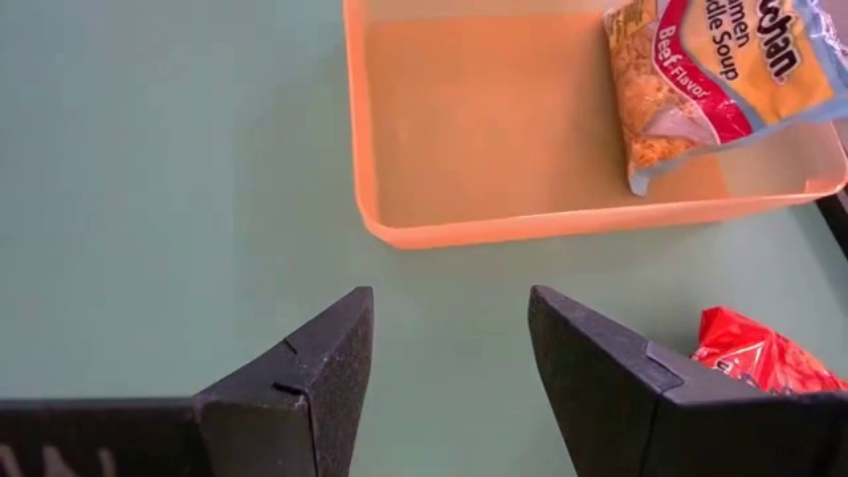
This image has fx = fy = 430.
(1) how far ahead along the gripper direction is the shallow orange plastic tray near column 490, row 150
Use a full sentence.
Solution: Moving straight along its axis, the tool tip reaches the level of the shallow orange plastic tray after 7.6 inches.
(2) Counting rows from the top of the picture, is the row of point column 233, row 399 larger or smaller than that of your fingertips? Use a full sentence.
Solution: The row number is larger for point column 233, row 399.
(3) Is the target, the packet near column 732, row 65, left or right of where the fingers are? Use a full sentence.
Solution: With the gripper as reference, the packet near column 732, row 65 sits to the right.
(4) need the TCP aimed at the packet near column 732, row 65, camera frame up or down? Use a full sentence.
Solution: Going by the hand-eye camera, the hand must shift toward the packet near column 732, row 65 up.
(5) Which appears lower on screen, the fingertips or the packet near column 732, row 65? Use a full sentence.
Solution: In the camera image, the fingertips appear lower than the packet near column 732, row 65.
